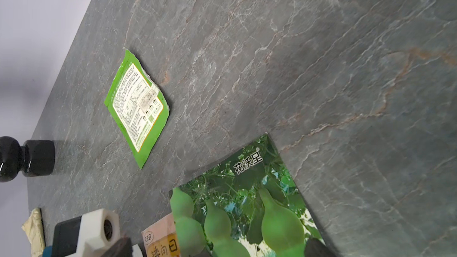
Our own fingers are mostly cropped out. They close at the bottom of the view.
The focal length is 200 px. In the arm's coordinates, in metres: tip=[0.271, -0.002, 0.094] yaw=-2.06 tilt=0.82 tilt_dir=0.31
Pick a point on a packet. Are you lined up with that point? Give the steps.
Packet: pixel (135, 102)
Where the gripper would land if lowered straight down: (277, 214)
Gap right in the picture ≈ -0.208 m
Gap up in the picture ≈ 0.109 m
Picture right, in the arm's axes = (cos(yaw), sin(yaw)) = (cos(-2.06), sin(-2.06)) = (-0.470, -0.883)
Picture up, in the arm's axes = (-sin(yaw), cos(yaw)) = (0.883, -0.470)
Move = gap right × picture right + gap up × picture up = -0.208 × (-0.470, -0.883) + 0.109 × (0.883, -0.470) = (0.194, 0.132) m
Goal = tip + move = (0.271, -0.002) + (0.194, 0.132) = (0.465, 0.130) m
Distance to move = √(0.194² + 0.132²) = 0.235 m
Lined up (within 0.02 m)? 0.235 ≥ 0.02, so no
